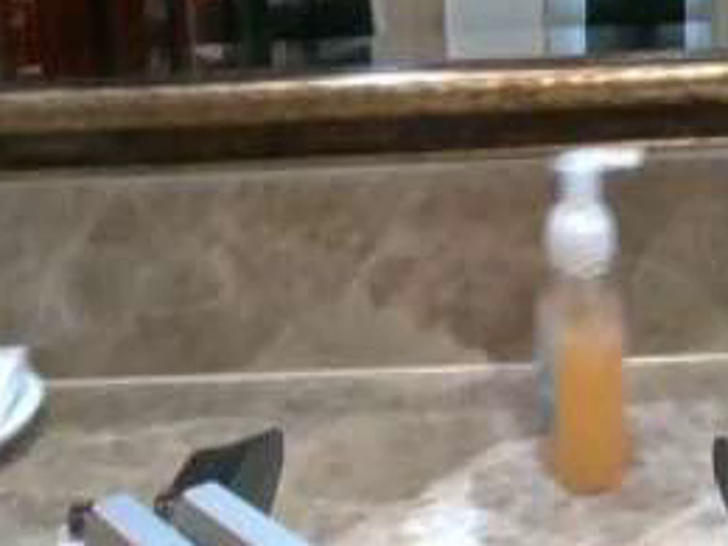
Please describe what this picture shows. The picture is a blurry view of a brown, stone-patterned counter with a white-topped pump bottle of orange liquid on the right, part of a white object at the left edge, and parts of a gripper at the bottom.
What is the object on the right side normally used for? Dispensing soap
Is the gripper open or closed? The gripper appears to be open.
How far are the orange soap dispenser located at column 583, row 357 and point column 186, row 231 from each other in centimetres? 29.3 centimeters.
